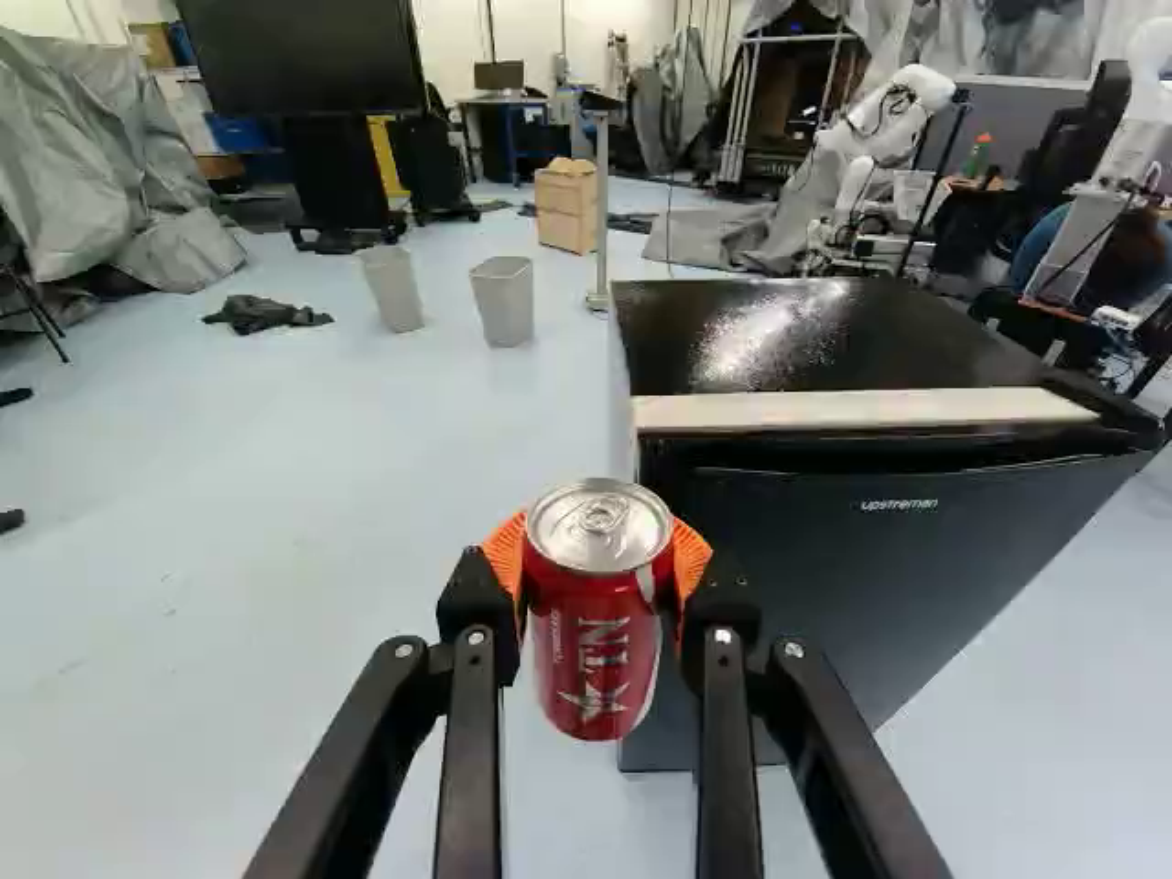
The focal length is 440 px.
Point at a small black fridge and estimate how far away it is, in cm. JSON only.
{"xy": [881, 462], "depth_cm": 39.1}
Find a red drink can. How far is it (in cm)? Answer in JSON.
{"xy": [579, 645], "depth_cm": 16.9}
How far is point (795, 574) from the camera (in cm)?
46.0
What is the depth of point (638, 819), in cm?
77.6
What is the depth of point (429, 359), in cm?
215.6
